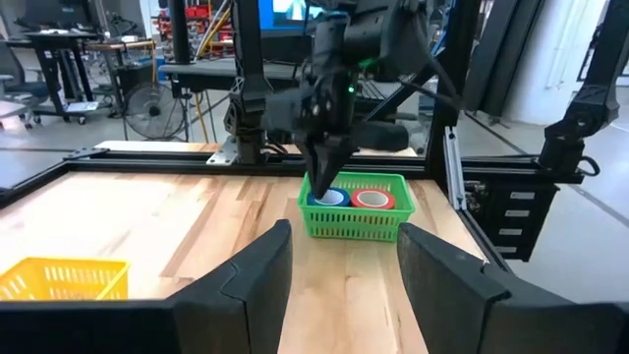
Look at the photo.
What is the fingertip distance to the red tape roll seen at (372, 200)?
36.2cm
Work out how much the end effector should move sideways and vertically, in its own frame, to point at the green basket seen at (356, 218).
right: 4.2cm, down: 14.1cm
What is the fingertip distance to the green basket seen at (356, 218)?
32.8cm
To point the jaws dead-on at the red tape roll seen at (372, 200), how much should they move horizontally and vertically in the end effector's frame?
right: 7.0cm, down: 13.0cm
